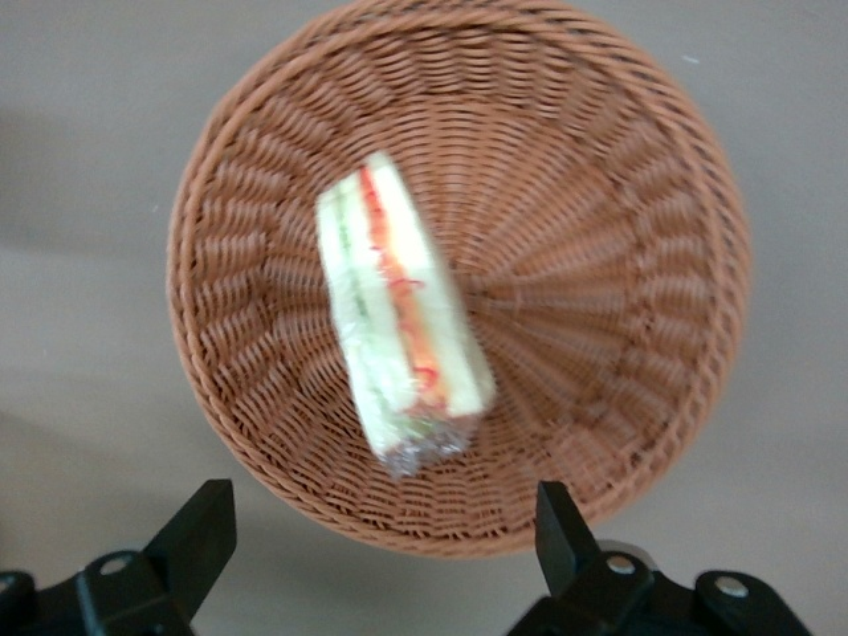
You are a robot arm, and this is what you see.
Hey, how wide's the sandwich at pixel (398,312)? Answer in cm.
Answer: 5.6
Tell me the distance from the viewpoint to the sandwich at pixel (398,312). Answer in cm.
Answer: 21.9
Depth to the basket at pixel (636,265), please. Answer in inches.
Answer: 11.5
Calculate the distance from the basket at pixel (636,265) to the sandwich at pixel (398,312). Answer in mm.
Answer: 152
